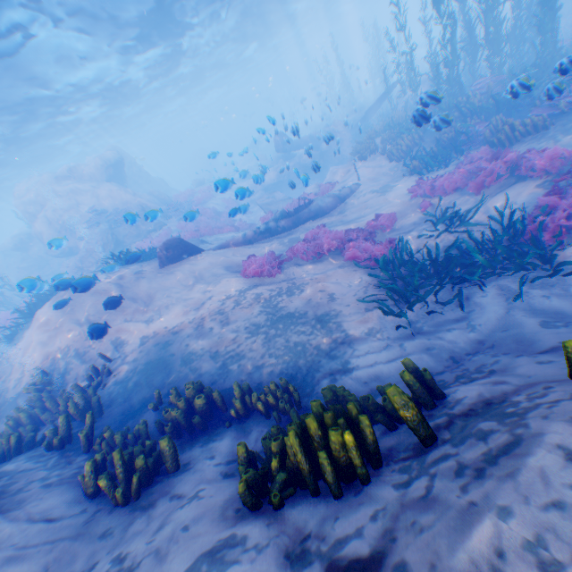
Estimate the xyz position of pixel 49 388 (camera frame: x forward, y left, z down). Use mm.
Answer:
(8000, 6613, 2862)

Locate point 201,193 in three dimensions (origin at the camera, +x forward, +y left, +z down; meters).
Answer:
(26.62, 7.86, -8.61)

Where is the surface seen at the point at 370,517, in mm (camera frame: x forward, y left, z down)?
(2229, -658, 1807)

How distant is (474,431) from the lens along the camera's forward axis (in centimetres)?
246

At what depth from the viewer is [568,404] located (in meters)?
2.04

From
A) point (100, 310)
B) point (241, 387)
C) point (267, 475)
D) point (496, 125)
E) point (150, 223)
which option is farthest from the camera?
point (150, 223)

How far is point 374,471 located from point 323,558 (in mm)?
1027

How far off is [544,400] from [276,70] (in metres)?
87.0

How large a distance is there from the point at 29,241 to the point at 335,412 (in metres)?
34.8

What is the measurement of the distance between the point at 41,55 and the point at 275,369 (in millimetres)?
21566

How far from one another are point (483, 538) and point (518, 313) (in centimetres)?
519

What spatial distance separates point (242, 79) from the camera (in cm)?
5750

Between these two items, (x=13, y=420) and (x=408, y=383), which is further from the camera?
(x=13, y=420)

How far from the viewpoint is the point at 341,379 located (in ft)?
18.6

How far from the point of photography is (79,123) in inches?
1161

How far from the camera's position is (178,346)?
7961 millimetres

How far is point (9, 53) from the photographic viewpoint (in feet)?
46.1

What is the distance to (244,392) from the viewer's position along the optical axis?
5.79m

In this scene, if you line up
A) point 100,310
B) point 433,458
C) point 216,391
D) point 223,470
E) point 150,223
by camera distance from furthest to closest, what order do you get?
1. point 150,223
2. point 100,310
3. point 216,391
4. point 223,470
5. point 433,458

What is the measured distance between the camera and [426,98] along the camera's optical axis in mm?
8430

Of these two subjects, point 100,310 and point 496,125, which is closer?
point 100,310

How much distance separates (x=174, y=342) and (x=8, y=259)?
1309 inches

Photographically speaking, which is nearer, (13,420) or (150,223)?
(13,420)
